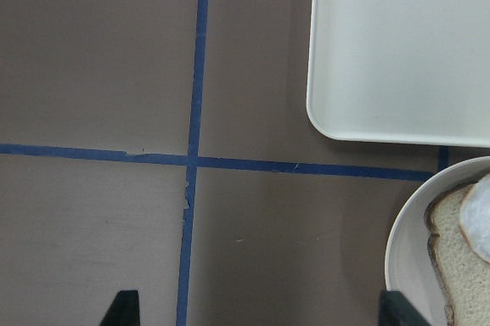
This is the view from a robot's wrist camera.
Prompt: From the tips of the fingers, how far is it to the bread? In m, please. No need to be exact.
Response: 0.29 m

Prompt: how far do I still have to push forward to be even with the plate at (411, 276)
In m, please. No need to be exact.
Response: 0.21 m

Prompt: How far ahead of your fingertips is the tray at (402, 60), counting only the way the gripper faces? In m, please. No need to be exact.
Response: 0.23 m

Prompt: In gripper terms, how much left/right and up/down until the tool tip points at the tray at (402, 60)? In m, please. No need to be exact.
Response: right: 0.15 m, then up: 0.13 m

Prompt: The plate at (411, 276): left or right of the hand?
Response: right

